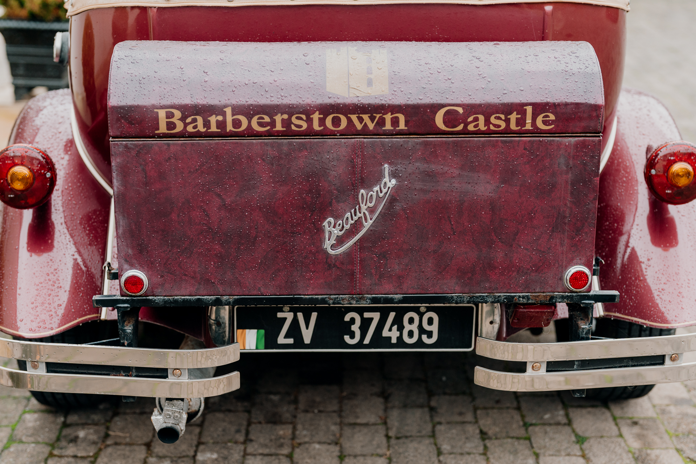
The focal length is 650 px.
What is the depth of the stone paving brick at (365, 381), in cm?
346.5
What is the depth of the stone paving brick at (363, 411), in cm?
325.2
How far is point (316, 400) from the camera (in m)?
3.336
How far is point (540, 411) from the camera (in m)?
3.250
